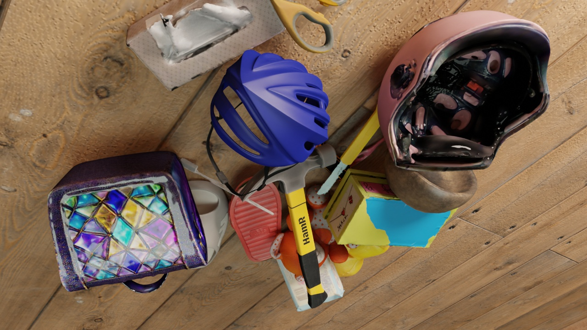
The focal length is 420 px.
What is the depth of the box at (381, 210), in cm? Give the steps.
Edges: (325, 210), (455, 210)
Actual size across the line of sight ≈ 24.5 cm
Apparent size = 455 - 325 = 130 px
Distance from the camera = focal length · actual size / apparent size = 420 · 24.5 / 130 = 79.2 cm
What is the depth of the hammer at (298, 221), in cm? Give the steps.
Edges: (316, 146), (316, 307)
Actual size across the line of sight ≈ 28.1 cm
Apparent size = 307 - 146 = 161 px
Distance from the camera = focal length · actual size / apparent size = 420 · 28.1 / 161 = 73.3 cm
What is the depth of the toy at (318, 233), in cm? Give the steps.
Edges: (309, 187), (355, 273)
Actual size across the line of sight ≈ 19.4 cm
Apparent size = √((355 - 309)² + (273 - 187)²) = 98 px
Distance from the camera = focal length · actual size / apparent size = 420 · 19.4 / 98 = 83.1 cm
